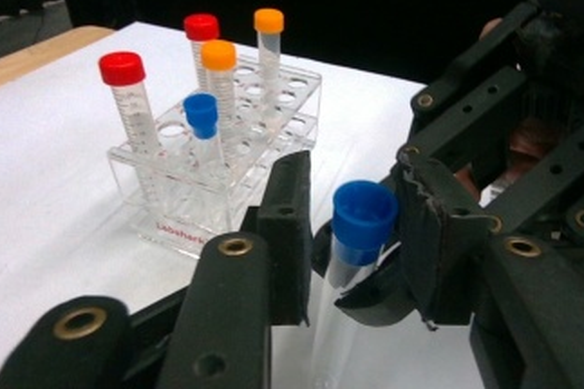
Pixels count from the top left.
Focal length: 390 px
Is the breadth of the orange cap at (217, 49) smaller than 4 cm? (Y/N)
Y.
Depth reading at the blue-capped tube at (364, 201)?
About 10.3 cm.
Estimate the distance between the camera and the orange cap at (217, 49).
About 23.3 cm.
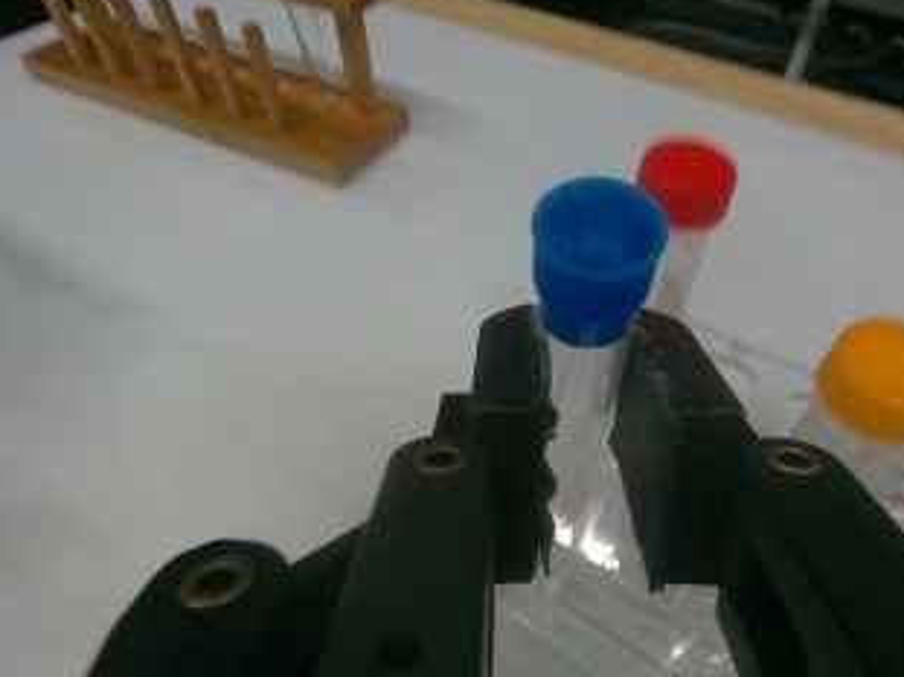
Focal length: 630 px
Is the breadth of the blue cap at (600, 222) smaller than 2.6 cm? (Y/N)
Y.
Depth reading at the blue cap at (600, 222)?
About 6.6 cm.
